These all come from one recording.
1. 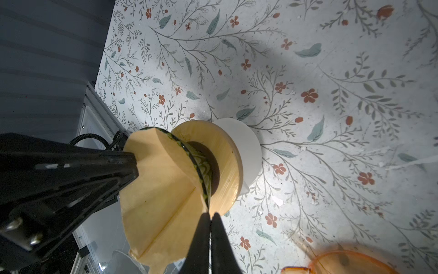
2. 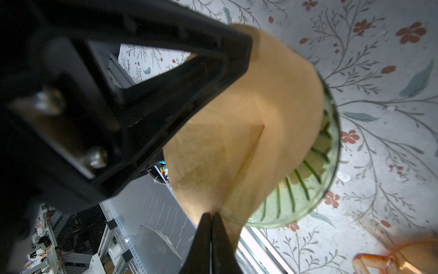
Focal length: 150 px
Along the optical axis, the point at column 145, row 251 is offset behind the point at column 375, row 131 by 325 millimetres.
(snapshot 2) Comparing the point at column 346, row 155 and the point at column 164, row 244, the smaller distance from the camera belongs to the point at column 346, row 155.
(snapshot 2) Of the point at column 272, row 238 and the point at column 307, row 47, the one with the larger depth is the point at column 272, row 238.
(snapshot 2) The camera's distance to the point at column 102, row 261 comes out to 707 millimetres.
